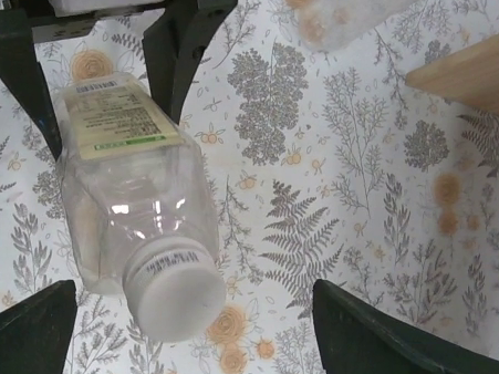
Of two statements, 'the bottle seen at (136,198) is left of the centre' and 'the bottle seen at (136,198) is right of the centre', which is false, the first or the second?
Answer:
the second
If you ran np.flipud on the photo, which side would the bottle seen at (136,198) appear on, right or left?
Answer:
left
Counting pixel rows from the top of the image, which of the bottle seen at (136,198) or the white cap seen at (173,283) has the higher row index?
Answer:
the white cap
